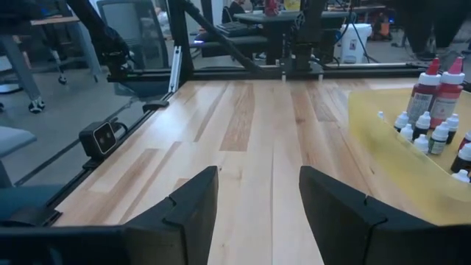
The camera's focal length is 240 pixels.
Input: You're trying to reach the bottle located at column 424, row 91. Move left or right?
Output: Right, that's it.
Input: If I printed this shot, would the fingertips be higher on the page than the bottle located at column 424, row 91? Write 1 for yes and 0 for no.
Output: 0.
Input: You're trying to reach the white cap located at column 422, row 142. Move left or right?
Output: Right, that's it.
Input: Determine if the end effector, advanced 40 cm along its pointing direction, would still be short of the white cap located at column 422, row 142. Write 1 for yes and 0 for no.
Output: 0
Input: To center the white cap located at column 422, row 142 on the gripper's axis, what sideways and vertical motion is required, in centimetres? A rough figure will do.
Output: The gripper should go 26 cm right and 8 cm down.
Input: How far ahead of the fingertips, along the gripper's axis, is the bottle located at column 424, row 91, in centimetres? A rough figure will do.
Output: 29 cm more.
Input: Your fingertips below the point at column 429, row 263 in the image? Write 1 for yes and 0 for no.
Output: 0.
